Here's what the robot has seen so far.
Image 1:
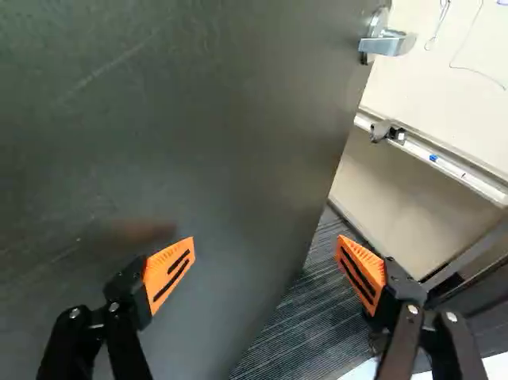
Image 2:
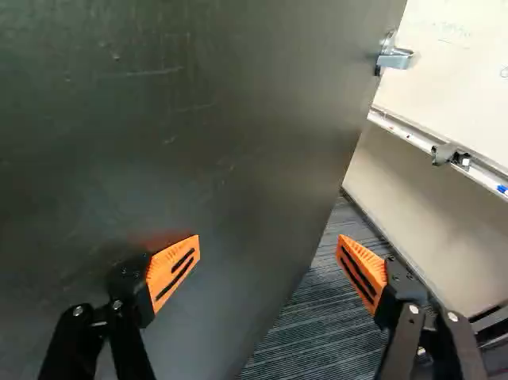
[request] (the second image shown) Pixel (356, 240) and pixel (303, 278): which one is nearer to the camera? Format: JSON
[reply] {"result": "pixel (303, 278)"}
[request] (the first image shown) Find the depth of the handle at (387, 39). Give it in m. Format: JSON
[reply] {"result_m": 0.267}
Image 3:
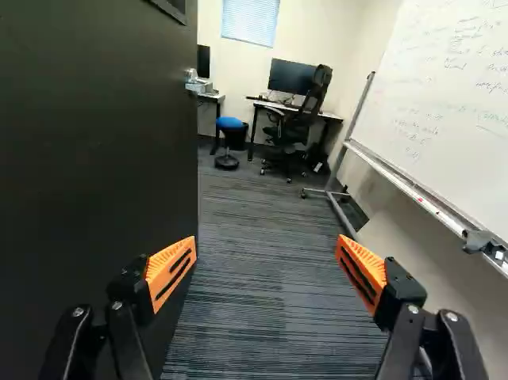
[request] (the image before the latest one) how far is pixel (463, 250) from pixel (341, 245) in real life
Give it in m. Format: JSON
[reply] {"result_m": 1.081}
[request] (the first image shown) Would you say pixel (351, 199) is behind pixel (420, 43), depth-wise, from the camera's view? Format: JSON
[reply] {"result": true}
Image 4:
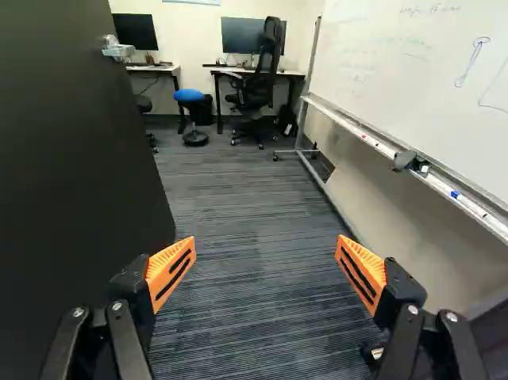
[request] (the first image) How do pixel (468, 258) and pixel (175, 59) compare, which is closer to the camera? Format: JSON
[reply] {"result": "pixel (175, 59)"}
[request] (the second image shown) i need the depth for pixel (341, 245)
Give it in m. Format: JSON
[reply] {"result_m": 0.173}
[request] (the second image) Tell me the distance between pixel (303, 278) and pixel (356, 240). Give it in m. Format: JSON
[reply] {"result_m": 0.464}
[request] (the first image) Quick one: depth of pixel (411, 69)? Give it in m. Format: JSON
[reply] {"result_m": 0.681}
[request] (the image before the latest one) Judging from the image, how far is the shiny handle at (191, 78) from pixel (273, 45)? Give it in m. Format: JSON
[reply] {"result_m": 2.448}
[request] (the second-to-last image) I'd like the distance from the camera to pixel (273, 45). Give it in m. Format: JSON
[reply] {"result_m": 2.456}
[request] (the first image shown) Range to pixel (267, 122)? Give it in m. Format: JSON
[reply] {"result_m": 0.216}
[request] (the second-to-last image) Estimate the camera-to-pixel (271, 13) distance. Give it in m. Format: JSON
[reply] {"result_m": 2.287}
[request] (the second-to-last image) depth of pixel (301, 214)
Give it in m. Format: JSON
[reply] {"result_m": 1.821}
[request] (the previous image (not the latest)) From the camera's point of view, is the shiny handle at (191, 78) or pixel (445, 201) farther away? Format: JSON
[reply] {"result": "pixel (445, 201)"}
